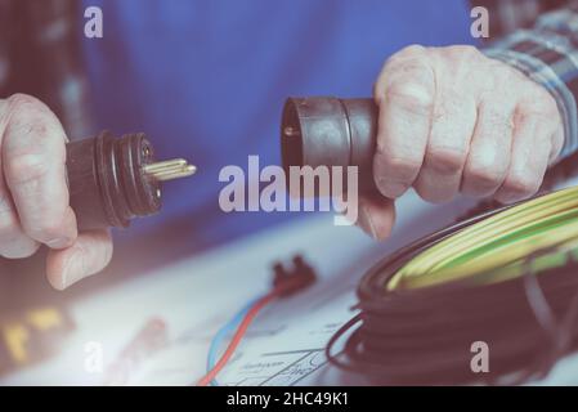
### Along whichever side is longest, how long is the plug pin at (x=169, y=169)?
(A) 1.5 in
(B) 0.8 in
B

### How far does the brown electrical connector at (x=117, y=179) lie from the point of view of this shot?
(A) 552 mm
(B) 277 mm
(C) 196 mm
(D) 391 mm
D

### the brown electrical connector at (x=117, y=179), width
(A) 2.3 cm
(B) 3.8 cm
B

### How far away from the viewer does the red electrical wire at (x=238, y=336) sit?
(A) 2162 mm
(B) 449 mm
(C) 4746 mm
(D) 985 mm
B

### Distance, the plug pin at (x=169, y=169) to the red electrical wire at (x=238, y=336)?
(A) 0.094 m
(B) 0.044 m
A

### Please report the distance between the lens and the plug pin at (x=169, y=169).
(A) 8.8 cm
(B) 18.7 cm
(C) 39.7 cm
C

